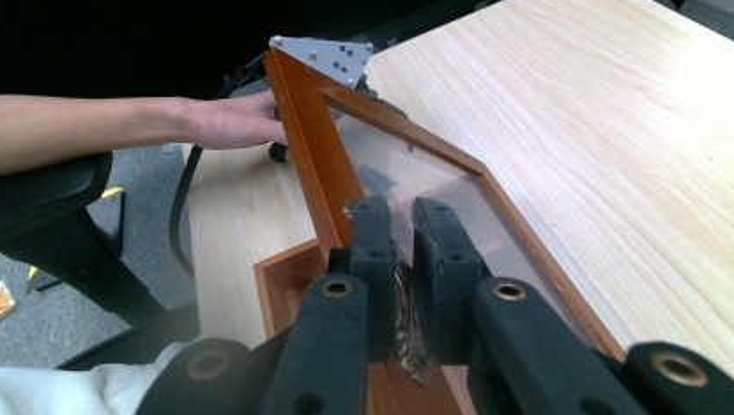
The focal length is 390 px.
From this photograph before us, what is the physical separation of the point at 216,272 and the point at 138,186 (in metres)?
1.326

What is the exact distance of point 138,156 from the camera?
1577mm

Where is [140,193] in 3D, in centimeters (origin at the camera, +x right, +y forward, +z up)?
(-86.0, 144.9, 5.4)

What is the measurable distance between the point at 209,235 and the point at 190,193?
0.074 m

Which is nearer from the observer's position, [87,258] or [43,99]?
[43,99]

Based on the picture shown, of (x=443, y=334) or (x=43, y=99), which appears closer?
(x=443, y=334)

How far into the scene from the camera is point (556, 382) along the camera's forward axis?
0.050m

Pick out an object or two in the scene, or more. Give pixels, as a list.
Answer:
- glazed lid (407, 161)

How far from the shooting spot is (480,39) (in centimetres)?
49.1

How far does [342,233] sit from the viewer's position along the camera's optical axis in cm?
12.9

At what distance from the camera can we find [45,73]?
1.684 ft

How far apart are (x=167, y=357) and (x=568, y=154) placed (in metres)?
0.478

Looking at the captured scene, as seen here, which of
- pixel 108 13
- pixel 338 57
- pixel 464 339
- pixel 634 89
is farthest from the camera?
pixel 108 13

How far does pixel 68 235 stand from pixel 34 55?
27.2cm

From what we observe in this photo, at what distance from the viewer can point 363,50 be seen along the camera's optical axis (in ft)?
1.074

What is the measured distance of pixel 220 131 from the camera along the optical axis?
35.0 cm

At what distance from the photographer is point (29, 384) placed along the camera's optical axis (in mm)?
372

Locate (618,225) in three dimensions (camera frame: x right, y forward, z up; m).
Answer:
(0.209, 0.320, -0.015)
